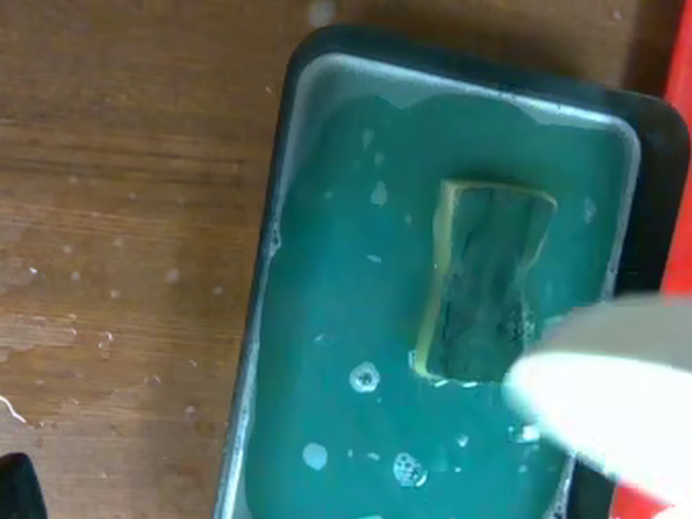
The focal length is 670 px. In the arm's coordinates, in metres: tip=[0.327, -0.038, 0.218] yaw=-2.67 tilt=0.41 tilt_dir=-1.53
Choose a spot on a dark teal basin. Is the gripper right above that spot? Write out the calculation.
Dark teal basin: at (283, 291)
Spot straight below the gripper: (292, 281)
Error right in the picture ≈ -0.005 m
Error up in the picture ≈ -0.004 m
Picture right, in the arm's axes = (cos(yaw), sin(yaw)) = (cos(-2.67), sin(-2.67)) = (-0.891, -0.454)
Picture up, in the arm's axes = (-sin(yaw), cos(yaw)) = (0.454, -0.891)
Move = error right · picture right + error up · picture up = -0.005 · (-0.891, -0.454) + (-0.004) · (0.454, -0.891) = (0.003, 0.006) m
New position = tip + move = (0.327, -0.038) + (0.003, 0.006) = (0.330, -0.032) m
Distance to move = √(0.003² + 0.006²) = 0.007 m
Lined up (within 0.02 m)? 0.007 < 0.02, so yes
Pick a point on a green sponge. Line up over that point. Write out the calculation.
Green sponge: at (482, 281)
Spot straight below the gripper: (292, 281)
Error right in the picture ≈ 0.088 m
Error up in the picture ≈ 0.001 m
Picture right, in the arm's axes = (cos(yaw), sin(yaw)) = (cos(-2.67), sin(-2.67)) = (-0.891, -0.454)
Picture up, in the arm's axes = (-sin(yaw), cos(yaw)) = (0.454, -0.891)
Move = error right · picture right + error up · picture up = 0.088 · (-0.891, -0.454) + 0.001 · (0.454, -0.891) = (-0.078, -0.041) m
New position = tip + move = (0.327, -0.038) + (-0.078, -0.041) = (0.249, -0.079) m
Distance to move = √((-0.078)² + (-0.041)²) = 0.088 m
Lined up before the move (within 0.02 m)? 0.088 ≥ 0.02, so no
